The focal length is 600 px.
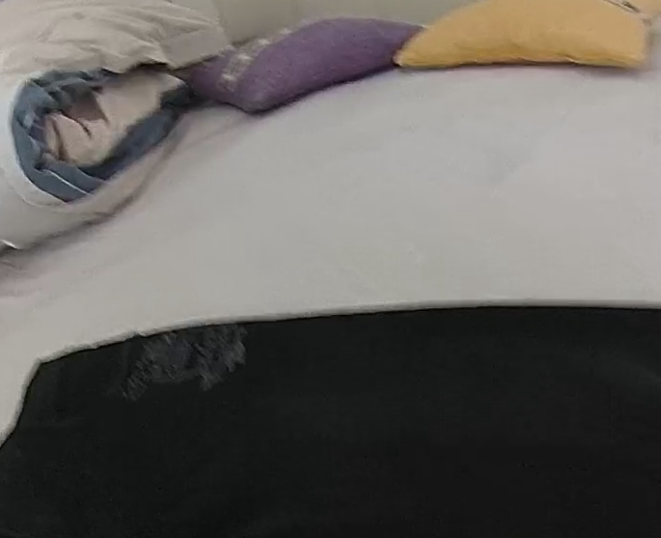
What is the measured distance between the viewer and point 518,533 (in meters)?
0.21

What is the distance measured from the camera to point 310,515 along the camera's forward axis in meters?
0.24

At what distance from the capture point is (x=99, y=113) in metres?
0.81

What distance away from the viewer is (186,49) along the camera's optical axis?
104.8 cm

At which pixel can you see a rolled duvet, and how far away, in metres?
(14, 130), 0.681 metres

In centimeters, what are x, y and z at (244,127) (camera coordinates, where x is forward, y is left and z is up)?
(83.4, 12.4, 20.8)

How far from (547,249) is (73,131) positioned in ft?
2.14

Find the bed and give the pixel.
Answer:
[497, 208]

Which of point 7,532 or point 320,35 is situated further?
point 320,35

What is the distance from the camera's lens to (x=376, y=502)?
0.787ft

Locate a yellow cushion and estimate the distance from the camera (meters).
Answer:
(536,36), 0.778 meters

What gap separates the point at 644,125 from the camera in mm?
519

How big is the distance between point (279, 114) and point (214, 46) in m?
0.38

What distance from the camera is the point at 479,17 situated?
0.85m

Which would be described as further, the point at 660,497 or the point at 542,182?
the point at 542,182

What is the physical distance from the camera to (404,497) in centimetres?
23.9

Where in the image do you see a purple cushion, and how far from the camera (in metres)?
(304,58), 0.907 metres

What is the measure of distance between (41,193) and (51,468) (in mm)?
449

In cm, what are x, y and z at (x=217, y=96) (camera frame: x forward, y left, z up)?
(99.4, 19.6, 31.0)
